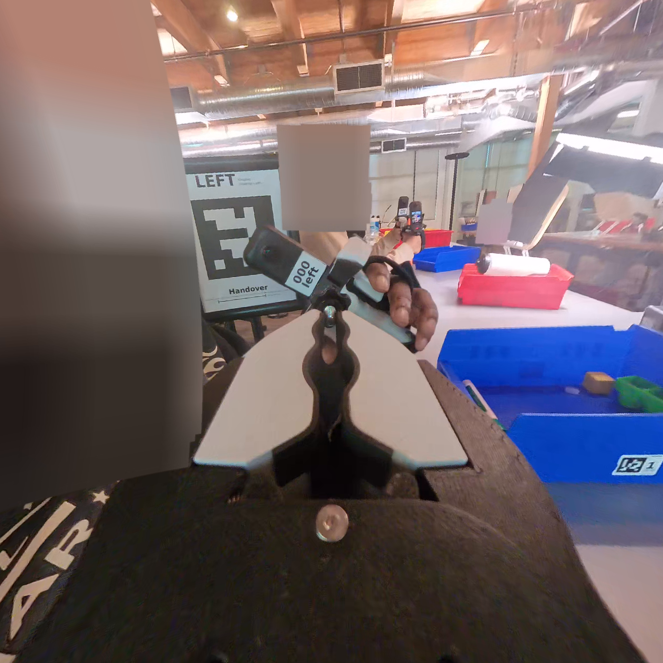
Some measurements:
- camera range gap point (620, 0) over point (250, 218): 2.65 m
- point (447, 17) depth: 3.16 m
- point (189, 105) z-depth: 3.94 m
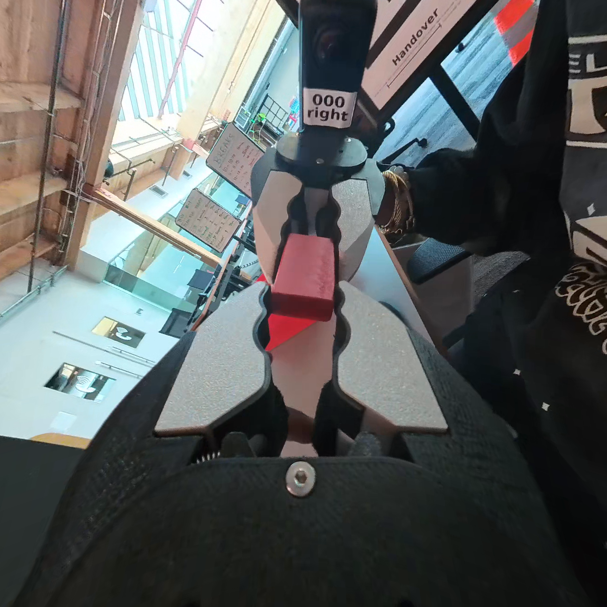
- camera range gap point (28, 197) over point (167, 528): 3.33 m
- point (24, 171) depth: 3.48 m
- point (88, 151) z-depth: 3.73 m
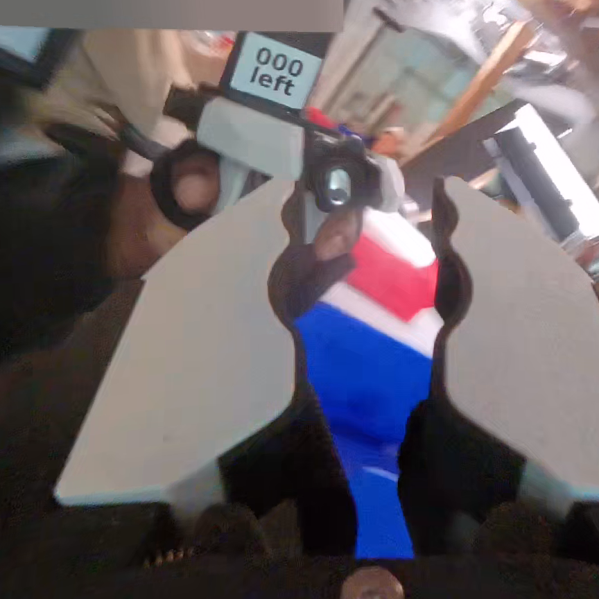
- camera range gap point (184, 219) over point (470, 457): 0.14 m
- point (255, 532) depth: 0.06 m
- point (586, 287) z-depth: 0.09 m
